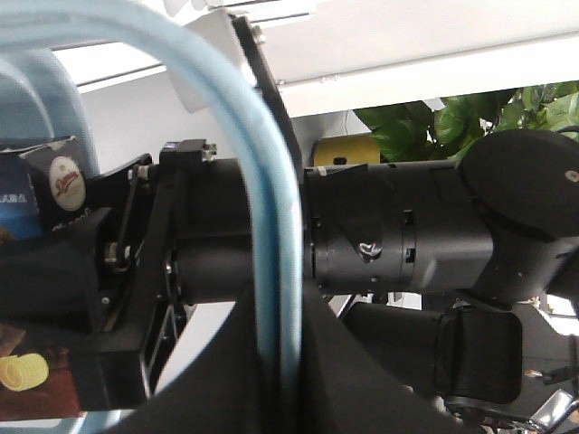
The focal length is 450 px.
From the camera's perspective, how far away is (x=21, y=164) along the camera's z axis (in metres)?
0.175

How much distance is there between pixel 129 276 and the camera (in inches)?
6.13

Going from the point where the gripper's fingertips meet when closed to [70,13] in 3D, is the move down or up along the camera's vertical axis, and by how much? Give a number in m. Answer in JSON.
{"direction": "up", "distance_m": 0.065}

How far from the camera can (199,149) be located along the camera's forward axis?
0.181m

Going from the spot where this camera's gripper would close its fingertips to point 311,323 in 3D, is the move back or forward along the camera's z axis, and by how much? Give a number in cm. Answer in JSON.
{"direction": "back", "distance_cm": 3.2}

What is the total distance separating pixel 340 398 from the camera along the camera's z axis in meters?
0.065

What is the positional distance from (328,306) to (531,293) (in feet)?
0.447

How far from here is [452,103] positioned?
1235 millimetres

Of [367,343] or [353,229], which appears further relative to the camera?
[367,343]

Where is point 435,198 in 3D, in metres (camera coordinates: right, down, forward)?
(0.062, 0.000, 0.179)

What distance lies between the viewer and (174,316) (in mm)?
166

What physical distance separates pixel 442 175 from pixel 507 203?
0.087 feet

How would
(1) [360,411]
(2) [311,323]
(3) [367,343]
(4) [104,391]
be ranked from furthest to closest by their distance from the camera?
1. (3) [367,343]
2. (4) [104,391]
3. (2) [311,323]
4. (1) [360,411]

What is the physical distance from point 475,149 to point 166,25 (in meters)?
0.145

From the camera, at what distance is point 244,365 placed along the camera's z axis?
74 mm

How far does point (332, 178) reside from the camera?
18.5cm

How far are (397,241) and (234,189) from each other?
2.60 inches

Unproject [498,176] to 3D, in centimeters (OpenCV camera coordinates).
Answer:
(8.6, -0.9, 17.7)

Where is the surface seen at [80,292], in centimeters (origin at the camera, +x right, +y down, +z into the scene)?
(-6.4, 3.0, 14.5)

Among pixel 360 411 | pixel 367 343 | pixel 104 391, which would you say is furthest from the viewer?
pixel 367 343

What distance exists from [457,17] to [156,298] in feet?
3.552

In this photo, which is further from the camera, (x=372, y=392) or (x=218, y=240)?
(x=218, y=240)

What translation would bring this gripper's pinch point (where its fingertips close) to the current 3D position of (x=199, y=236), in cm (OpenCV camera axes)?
(-3.1, -1.6, 4.8)

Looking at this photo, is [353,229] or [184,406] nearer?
[184,406]

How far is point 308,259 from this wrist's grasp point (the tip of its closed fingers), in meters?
0.052

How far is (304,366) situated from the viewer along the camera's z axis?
7.8 cm

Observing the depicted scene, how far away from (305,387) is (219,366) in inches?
0.58
